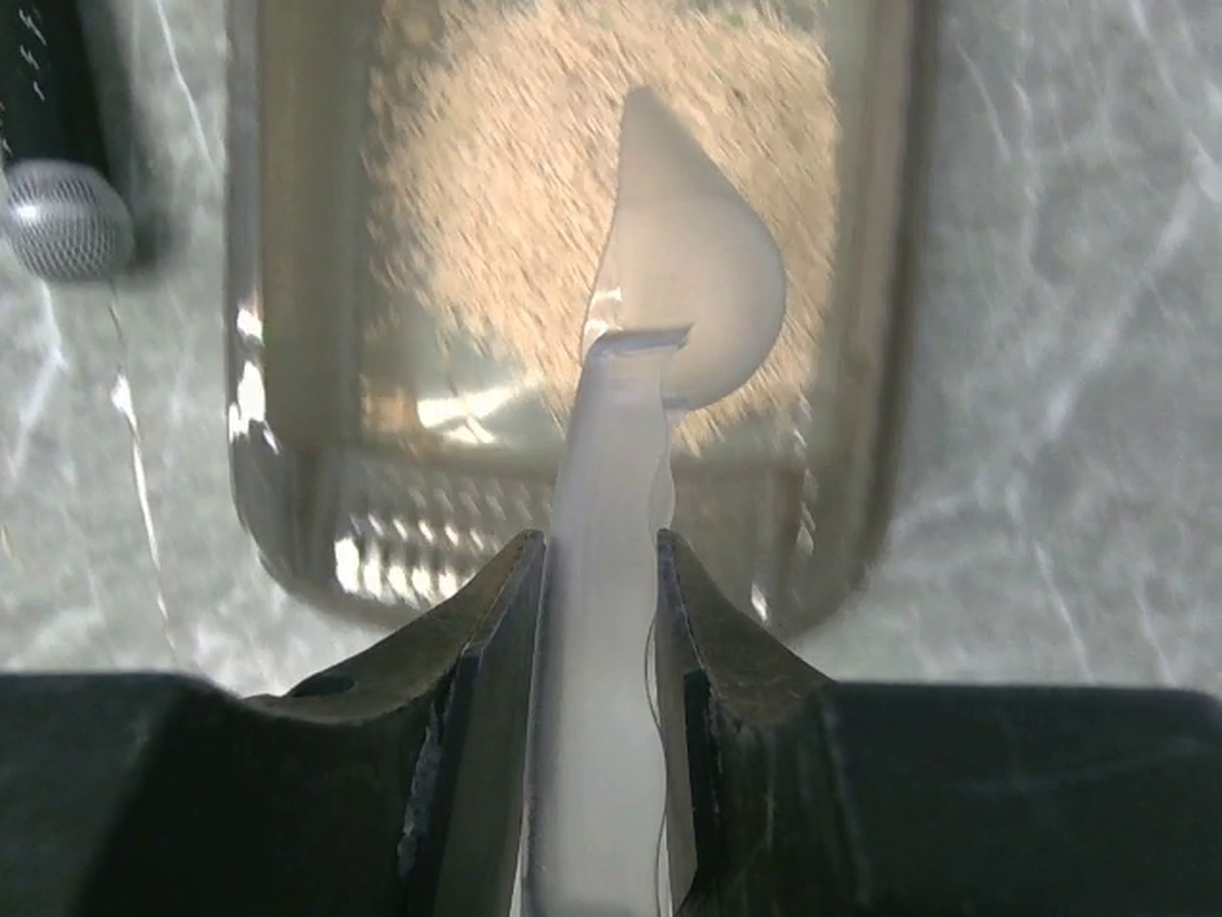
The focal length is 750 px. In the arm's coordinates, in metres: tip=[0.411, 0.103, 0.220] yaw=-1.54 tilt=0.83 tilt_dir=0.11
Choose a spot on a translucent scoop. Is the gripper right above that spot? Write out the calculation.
Translucent scoop: pixel (684, 314)
Going straight down, the gripper lands at: (598, 547)
Error right in the image ≈ 0.016 m
Error up in the image ≈ 0.049 m
Image right, in the arm's axes = (cos(yaw), sin(yaw)) = (cos(-1.54), sin(-1.54)) = (0.031, -1.000)
Image up, in the arm's axes = (-sin(yaw), cos(yaw)) = (1.000, 0.031)
Move = error right × image right + error up × image up = 0.016 × (0.031, -1.000) + 0.049 × (1.000, 0.031) = (0.049, -0.014) m
Goal = tip + move = (0.411, 0.103) + (0.049, -0.014) = (0.460, 0.089) m
Length of the move = √(0.049² + (-0.014)²) = 0.051 m
Lined up (within 0.02 m)? 0.051 ≥ 0.02, so no
